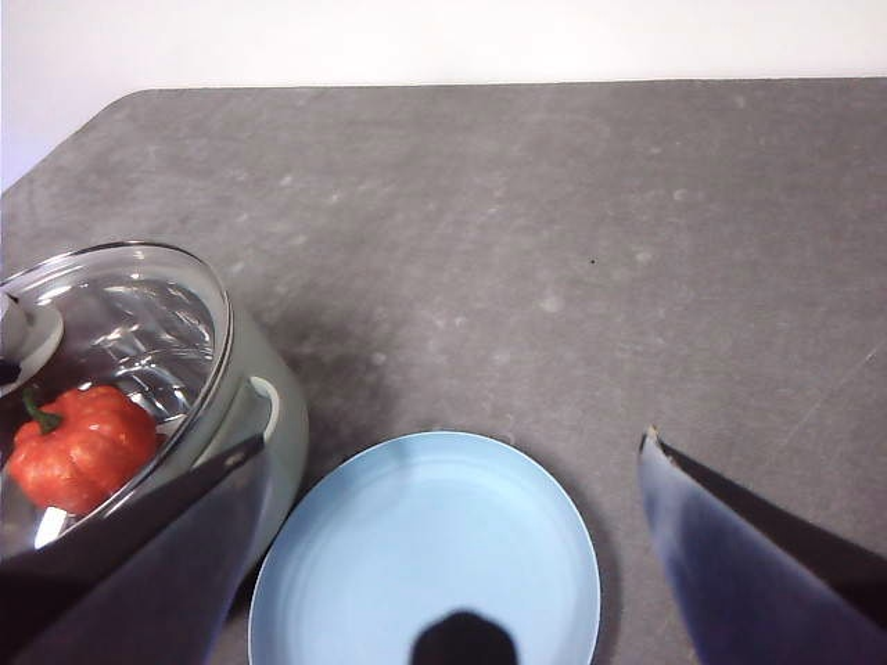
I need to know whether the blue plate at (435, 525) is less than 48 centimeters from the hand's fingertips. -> Yes
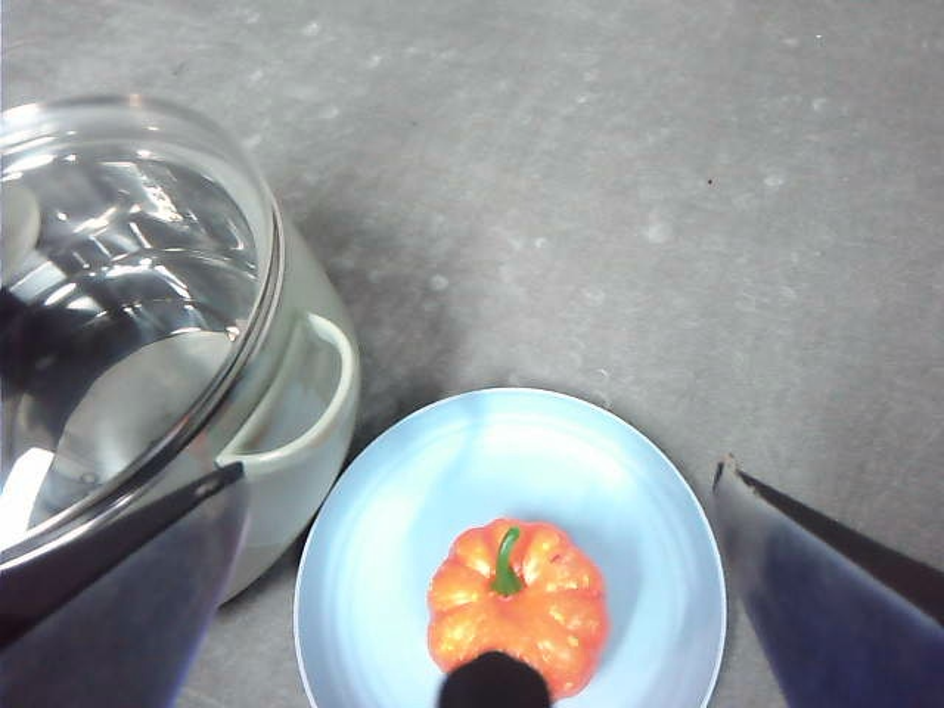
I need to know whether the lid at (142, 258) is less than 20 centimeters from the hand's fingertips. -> No
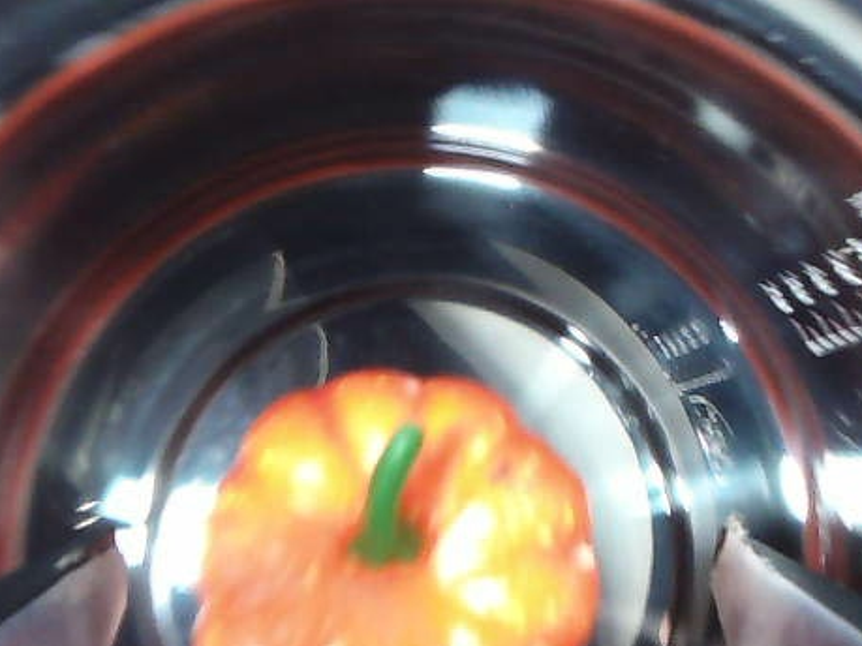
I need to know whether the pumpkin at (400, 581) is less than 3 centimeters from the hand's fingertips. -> Yes
